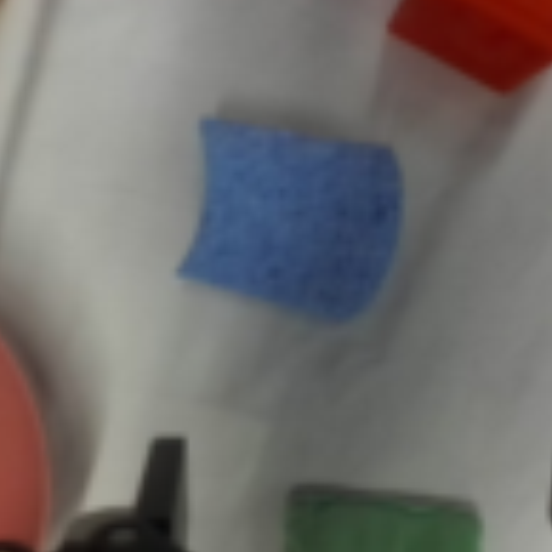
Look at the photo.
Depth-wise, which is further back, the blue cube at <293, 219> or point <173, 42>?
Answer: point <173, 42>
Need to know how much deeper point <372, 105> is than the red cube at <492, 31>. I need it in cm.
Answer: 4.0
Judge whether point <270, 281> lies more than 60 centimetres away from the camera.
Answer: No
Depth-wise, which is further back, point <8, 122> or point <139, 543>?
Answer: point <8, 122>
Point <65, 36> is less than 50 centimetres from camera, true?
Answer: Yes
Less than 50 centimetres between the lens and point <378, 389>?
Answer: Yes
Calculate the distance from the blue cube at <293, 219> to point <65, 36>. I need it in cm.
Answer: 12.2
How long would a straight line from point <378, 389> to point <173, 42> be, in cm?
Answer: 16.2
